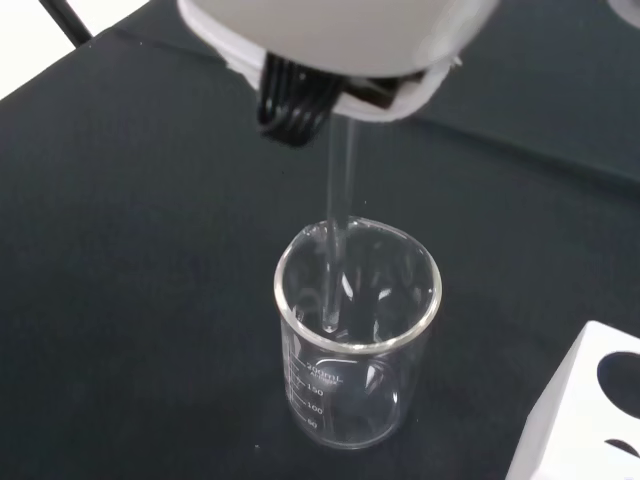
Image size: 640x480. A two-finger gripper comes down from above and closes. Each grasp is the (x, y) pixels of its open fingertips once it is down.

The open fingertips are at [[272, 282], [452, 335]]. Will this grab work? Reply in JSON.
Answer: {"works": true}

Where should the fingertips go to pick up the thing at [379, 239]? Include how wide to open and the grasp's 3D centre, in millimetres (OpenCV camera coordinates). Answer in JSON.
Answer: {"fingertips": [[254, 311], [458, 329]], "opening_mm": 89, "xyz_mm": [14, 35, 267]}

